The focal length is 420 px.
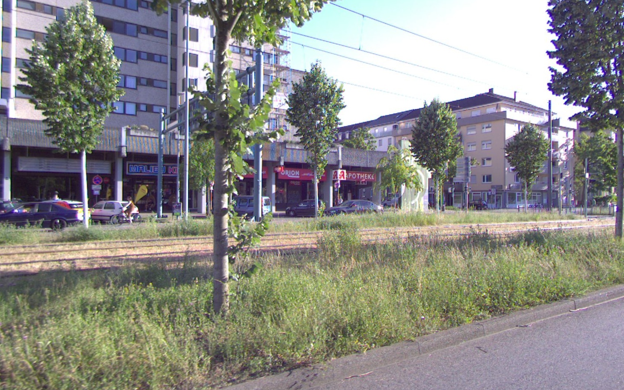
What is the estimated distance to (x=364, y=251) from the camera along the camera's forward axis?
8641 millimetres

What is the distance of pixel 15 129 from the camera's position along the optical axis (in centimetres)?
2794

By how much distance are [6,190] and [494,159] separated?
6613 cm

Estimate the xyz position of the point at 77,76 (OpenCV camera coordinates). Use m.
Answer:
(-7.21, -3.50, 12.56)

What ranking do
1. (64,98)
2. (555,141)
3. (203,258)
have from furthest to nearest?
(555,141)
(64,98)
(203,258)

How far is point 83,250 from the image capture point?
9.63 meters

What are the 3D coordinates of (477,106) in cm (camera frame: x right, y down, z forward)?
(2881, -1487, 7367)

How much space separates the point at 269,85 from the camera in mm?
4618

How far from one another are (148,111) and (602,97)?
145ft

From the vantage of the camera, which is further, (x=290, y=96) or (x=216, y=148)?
(x=290, y=96)

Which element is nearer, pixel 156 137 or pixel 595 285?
pixel 595 285

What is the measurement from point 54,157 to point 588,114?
109ft

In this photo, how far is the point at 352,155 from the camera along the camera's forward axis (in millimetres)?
45643

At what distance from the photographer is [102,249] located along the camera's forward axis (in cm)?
963

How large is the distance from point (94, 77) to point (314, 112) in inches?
352

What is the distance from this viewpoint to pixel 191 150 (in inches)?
1171

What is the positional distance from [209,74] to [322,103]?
1501 centimetres

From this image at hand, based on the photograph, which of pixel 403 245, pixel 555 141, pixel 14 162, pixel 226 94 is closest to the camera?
pixel 226 94

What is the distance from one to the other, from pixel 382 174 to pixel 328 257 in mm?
34830

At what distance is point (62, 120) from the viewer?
1245 centimetres

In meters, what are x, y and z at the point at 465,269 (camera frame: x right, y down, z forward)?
(2.44, 1.14, 6.77)

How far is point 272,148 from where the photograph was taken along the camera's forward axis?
39808 mm

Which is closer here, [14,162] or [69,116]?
[69,116]
